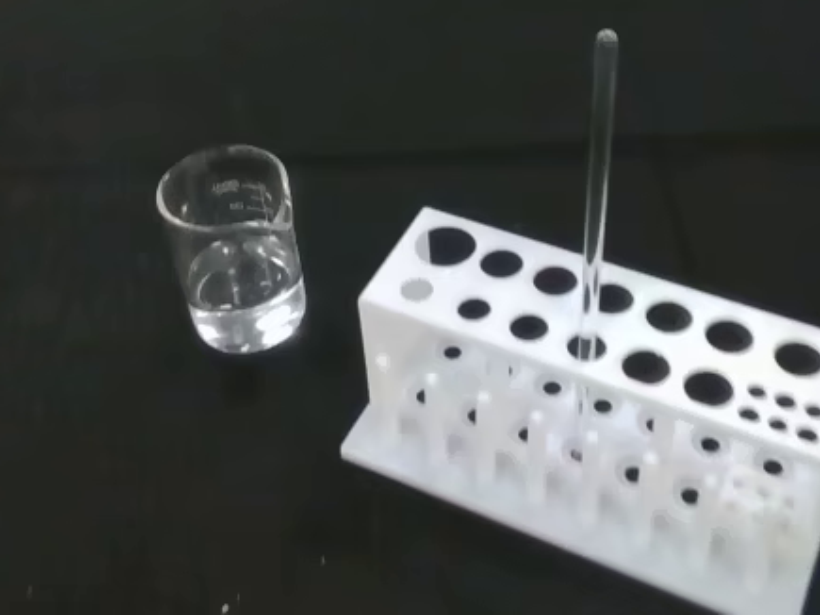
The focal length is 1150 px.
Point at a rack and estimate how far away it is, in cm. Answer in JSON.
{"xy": [572, 480], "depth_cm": 55.4}
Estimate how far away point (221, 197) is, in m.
0.64
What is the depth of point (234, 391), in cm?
62.1
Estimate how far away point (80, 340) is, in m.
0.65
